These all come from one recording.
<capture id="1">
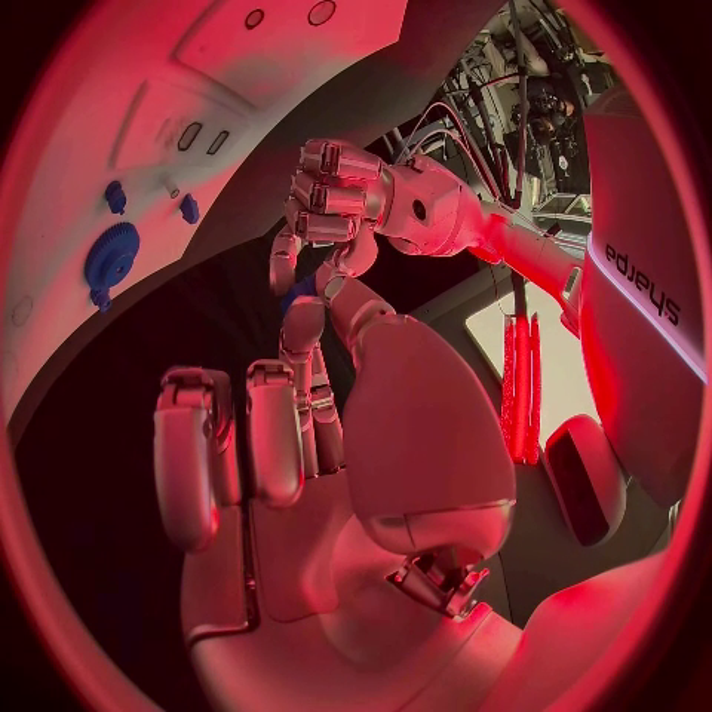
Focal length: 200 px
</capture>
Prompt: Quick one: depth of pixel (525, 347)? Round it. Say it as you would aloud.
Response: Nineteen inches.

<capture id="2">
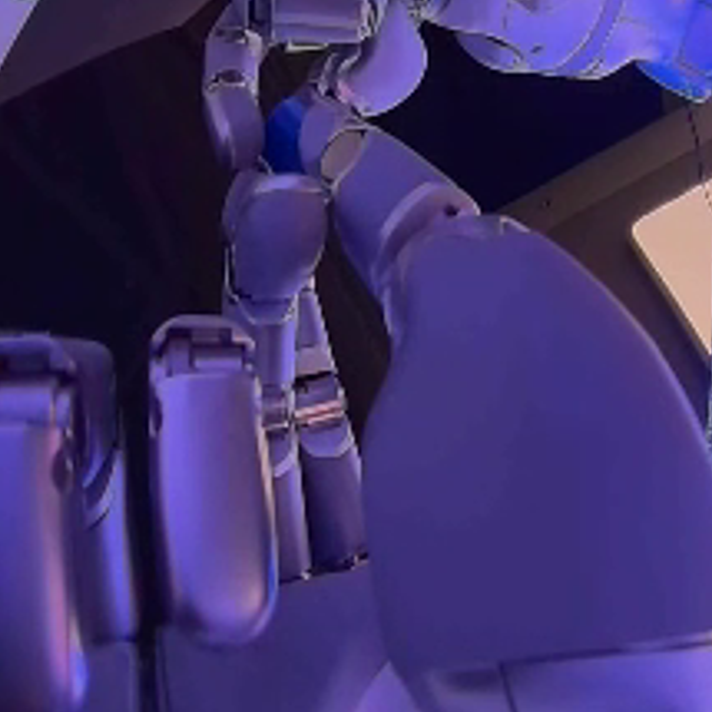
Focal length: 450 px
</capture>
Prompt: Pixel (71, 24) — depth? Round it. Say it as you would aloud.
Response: Eleven inches.

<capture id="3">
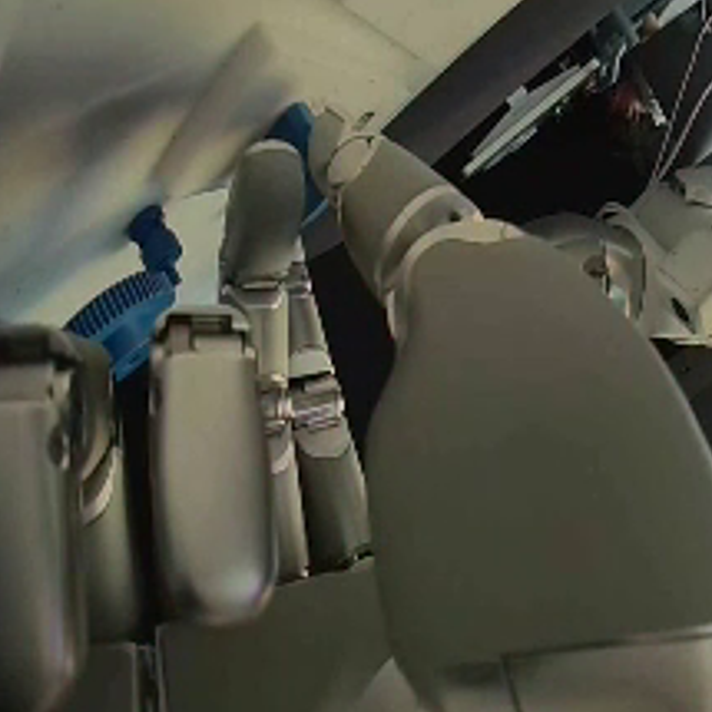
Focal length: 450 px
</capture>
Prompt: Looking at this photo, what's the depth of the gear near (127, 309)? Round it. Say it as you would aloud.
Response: Six inches.

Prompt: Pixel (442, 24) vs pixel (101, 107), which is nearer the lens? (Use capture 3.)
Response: Pixel (101, 107).

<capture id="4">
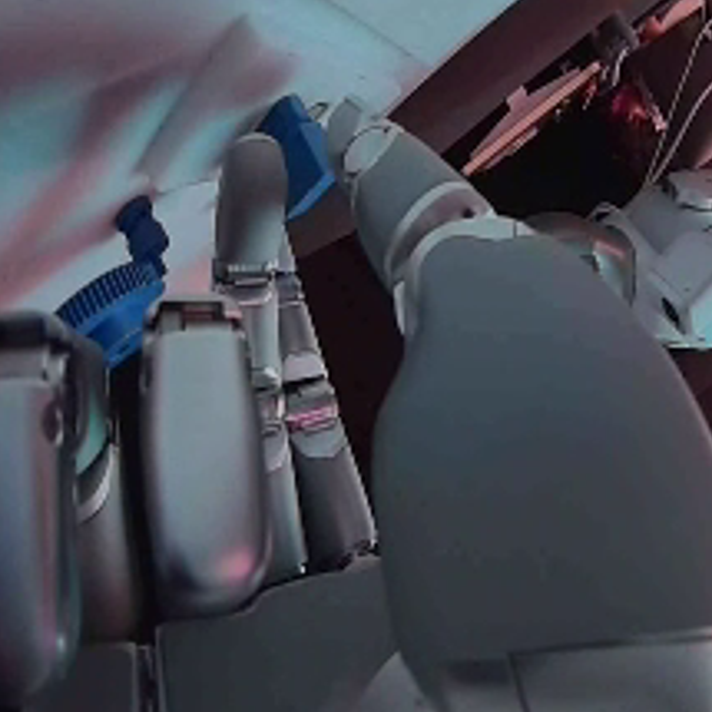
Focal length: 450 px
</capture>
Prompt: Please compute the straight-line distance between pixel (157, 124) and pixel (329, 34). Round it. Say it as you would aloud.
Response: Two inches.

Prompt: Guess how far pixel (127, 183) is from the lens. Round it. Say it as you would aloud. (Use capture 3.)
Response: Four inches.

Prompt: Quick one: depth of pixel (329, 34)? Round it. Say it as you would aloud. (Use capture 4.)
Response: Five inches.

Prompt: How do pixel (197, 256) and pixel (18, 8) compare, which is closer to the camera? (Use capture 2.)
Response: Pixel (18, 8).

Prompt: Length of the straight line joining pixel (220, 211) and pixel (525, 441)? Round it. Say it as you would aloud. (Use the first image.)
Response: Thirty-one inches.

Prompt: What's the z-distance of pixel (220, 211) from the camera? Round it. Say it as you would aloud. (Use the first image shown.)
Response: Nine inches.

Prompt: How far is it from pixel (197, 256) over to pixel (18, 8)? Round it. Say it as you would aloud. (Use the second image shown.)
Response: Thirty-three inches.

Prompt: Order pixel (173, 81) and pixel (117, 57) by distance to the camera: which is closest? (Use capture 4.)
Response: Pixel (117, 57).

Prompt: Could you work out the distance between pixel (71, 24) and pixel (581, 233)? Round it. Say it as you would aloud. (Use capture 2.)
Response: One hundred seven inches.

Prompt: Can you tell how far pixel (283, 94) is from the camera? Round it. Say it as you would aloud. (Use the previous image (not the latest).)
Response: Five inches.

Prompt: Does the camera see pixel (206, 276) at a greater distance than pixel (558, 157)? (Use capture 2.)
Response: No.

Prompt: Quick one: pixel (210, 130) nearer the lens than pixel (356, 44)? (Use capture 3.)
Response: Yes.

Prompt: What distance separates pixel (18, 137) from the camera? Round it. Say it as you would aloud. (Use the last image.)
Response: Three inches.

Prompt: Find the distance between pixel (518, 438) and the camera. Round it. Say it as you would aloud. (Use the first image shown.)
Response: Seventeen inches.

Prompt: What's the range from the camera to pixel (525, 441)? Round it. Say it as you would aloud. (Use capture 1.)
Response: Sixteen inches.

